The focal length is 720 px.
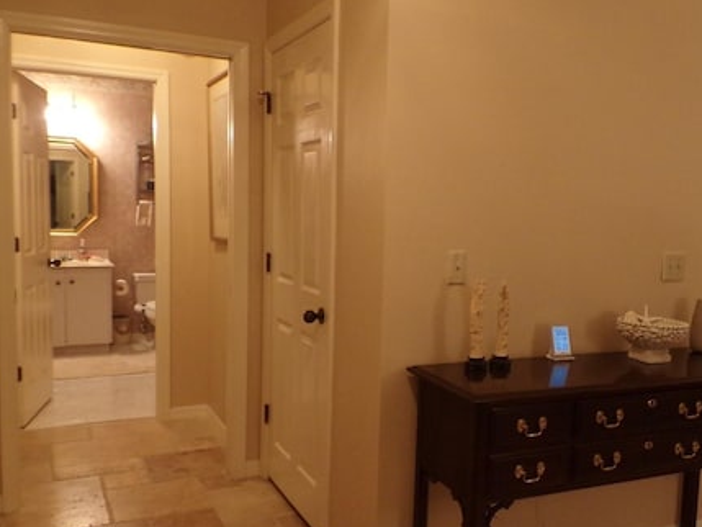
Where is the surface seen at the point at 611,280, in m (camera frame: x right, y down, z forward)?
(0.98, 0.06, 2.64)

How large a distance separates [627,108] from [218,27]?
1.86 metres

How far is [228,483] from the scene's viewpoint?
11.5 ft

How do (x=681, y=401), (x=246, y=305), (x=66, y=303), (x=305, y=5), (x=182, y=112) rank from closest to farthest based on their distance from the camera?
(x=681, y=401) → (x=305, y=5) → (x=246, y=305) → (x=182, y=112) → (x=66, y=303)

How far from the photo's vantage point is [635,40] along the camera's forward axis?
8.55 feet

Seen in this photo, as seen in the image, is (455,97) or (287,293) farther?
(287,293)

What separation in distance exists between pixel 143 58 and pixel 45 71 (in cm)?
52

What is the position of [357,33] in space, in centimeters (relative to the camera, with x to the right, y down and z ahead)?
(3, -77, 245)

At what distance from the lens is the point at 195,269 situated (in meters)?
4.44

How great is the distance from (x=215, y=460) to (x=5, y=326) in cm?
123

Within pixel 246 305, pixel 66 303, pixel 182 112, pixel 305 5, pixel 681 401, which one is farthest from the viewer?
pixel 66 303

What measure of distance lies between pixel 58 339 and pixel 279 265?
3983 millimetres

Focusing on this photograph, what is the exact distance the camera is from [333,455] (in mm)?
2679

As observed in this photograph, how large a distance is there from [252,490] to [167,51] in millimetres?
2044

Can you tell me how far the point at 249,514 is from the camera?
3164mm

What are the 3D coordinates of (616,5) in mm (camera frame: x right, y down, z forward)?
(958, -932, 2559)

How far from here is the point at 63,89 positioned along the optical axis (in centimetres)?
678

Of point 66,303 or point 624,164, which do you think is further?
point 66,303

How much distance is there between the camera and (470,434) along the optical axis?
2018 mm

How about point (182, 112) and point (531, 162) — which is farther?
point (182, 112)

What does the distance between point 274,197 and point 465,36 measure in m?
1.32

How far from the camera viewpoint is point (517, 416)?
2024mm

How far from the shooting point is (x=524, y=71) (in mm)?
2443
